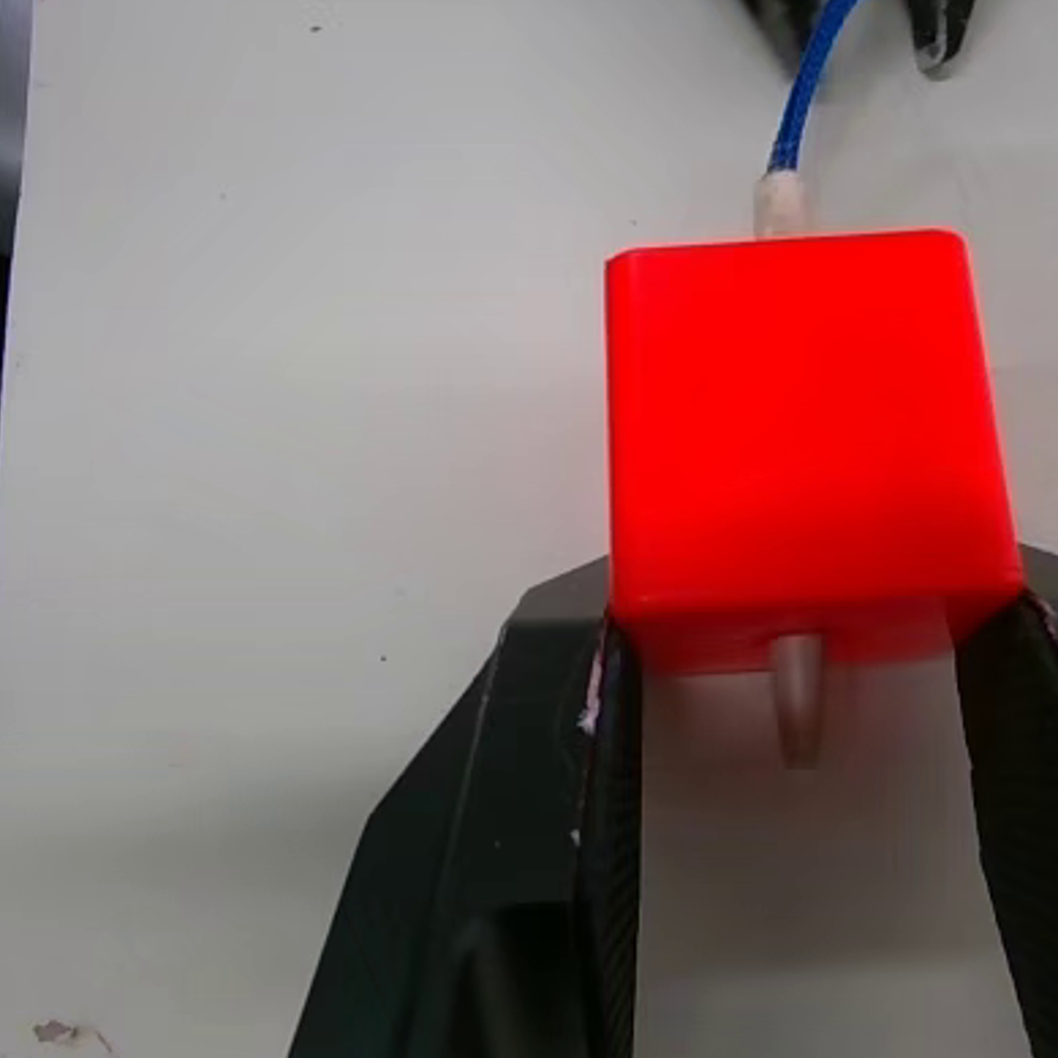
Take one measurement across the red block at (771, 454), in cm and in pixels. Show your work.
Real size ≈ 2.8 cm
Opposite edges: (611, 465), (999, 439)
Size in the image = √((999 - 611)² + (465 - 439)²) = 389 px
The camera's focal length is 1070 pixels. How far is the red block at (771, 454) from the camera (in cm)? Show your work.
Distance = focal length × real size / size in the image = 1070 × 2.8 / 389 = 7.7 cm
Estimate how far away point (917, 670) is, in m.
0.095
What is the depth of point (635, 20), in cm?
11.9
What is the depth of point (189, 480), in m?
0.104
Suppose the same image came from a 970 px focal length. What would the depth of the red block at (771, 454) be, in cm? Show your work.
Distance = focal length × real size / size in the image = 970 × 2.8 / 389 = 7.0 cm
